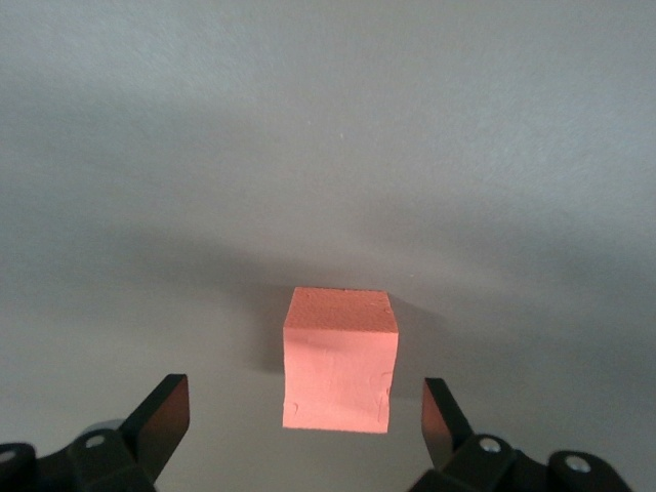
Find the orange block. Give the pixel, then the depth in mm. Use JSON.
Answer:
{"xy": [338, 359], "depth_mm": 209}

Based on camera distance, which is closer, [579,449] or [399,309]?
[399,309]

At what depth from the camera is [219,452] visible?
0.970 feet

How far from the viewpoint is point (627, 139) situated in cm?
22.4

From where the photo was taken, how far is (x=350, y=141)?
231 mm

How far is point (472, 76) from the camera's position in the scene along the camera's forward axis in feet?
0.717

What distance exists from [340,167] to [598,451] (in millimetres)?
271

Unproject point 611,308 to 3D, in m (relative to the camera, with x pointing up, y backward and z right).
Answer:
(-0.037, -0.252, 0.179)

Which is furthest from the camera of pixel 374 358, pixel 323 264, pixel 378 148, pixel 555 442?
pixel 555 442

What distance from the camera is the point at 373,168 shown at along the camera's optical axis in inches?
9.24

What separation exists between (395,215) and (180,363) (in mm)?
178

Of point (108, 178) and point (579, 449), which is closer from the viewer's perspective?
point (108, 178)

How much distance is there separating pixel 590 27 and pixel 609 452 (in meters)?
0.280

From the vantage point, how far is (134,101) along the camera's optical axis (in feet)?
0.754

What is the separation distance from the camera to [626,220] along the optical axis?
0.776ft

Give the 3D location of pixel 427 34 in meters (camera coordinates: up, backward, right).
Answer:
(0.117, -0.214, 0.052)

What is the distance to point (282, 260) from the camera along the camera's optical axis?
0.253 metres

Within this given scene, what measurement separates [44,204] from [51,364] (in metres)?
0.116
